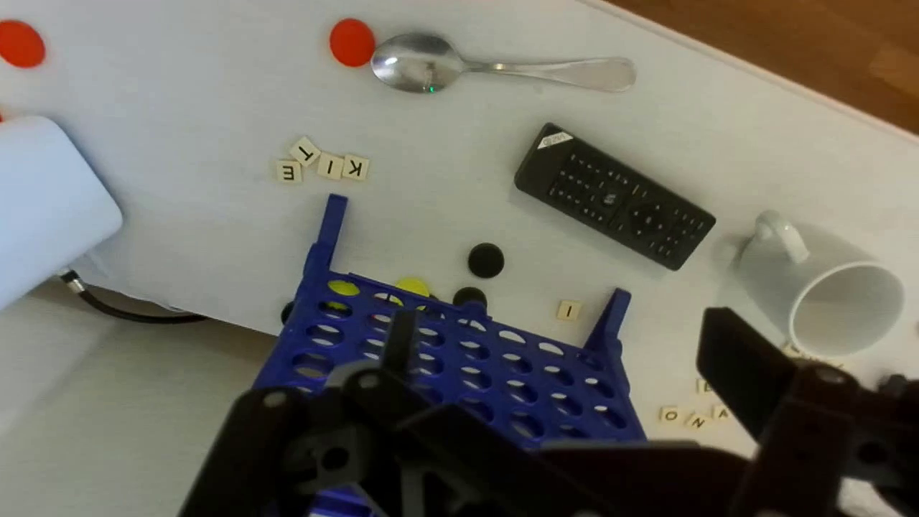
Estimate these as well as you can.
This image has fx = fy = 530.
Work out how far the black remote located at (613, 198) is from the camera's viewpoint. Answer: 41.5 cm
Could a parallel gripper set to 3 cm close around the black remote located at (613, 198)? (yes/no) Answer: No
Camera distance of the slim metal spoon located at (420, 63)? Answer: 37.3 cm
